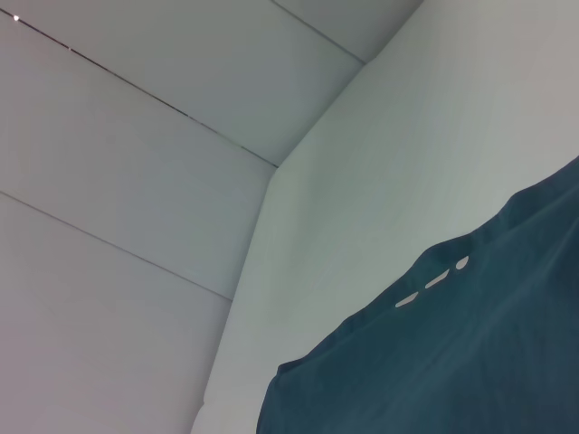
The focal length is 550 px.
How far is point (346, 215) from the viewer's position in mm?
774

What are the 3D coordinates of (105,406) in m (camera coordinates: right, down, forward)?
(-0.313, 0.309, 0.912)

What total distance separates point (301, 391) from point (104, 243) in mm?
572

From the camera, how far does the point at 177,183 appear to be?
1.170 m

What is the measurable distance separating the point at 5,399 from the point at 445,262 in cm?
72.3

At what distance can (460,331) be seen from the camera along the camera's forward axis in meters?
0.432

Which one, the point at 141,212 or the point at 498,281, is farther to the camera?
the point at 141,212

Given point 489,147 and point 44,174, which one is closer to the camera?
point 489,147

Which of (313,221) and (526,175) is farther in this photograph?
(313,221)

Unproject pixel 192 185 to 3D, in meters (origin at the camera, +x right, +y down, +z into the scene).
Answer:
(-0.223, -0.072, 1.187)

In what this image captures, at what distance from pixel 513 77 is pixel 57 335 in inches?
31.46

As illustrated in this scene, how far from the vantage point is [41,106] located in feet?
3.584

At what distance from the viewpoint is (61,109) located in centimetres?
110.8

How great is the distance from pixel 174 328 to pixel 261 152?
47.1 centimetres

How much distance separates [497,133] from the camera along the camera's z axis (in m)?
0.523

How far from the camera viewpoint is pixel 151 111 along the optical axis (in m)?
1.198

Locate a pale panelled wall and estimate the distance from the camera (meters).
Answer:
(137, 181), 1.128 meters

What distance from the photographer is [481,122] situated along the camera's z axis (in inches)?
22.08
